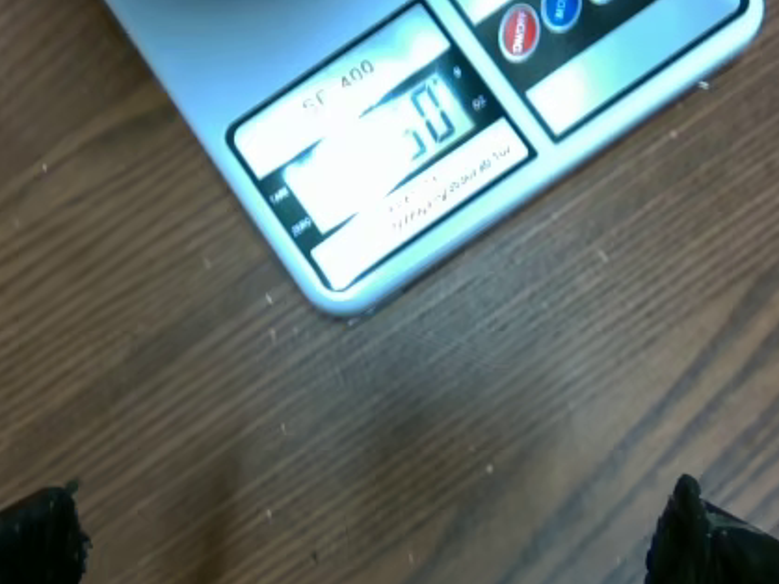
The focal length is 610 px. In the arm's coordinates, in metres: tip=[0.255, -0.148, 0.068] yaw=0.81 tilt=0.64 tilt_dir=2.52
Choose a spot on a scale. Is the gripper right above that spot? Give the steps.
Scale: pixel (395, 97)
Going straight down, the gripper lands at: (401, 477)
Gap right in the picture ≈ -0.001 m
Gap up in the picture ≈ 0.103 m
Picture right, in the arm's axes = (cos(yaw), sin(yaw)) = (cos(0.81), sin(0.81)) = (0.689, 0.724)
Picture up, in the arm's axes = (-sin(yaw), cos(yaw)) = (-0.724, 0.689)
Move = gap right × picture right + gap up × picture up = -0.001 × (0.689, 0.724) + 0.103 × (-0.724, 0.689) = (-0.075, 0.070) m
Goal = tip + move = (0.255, -0.148) + (-0.075, 0.070) = (0.180, -0.078) m
Length of the move = √((-0.075)² + 0.070²) = 0.103 m
Lined up (within 0.02 m)? 0.103 ≥ 0.02, so no
